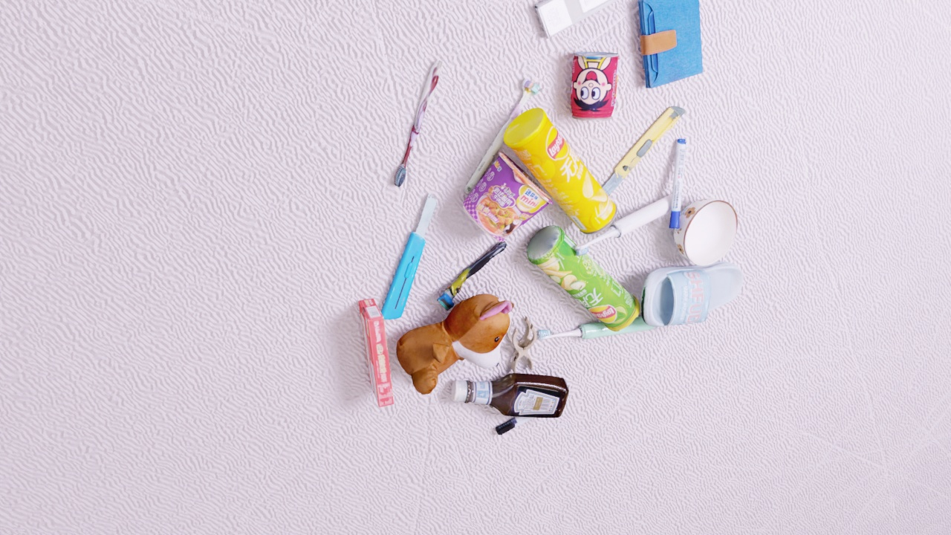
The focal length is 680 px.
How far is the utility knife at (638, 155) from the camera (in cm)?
109.4
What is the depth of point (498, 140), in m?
1.001
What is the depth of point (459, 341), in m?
0.990
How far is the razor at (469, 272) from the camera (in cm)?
107.4
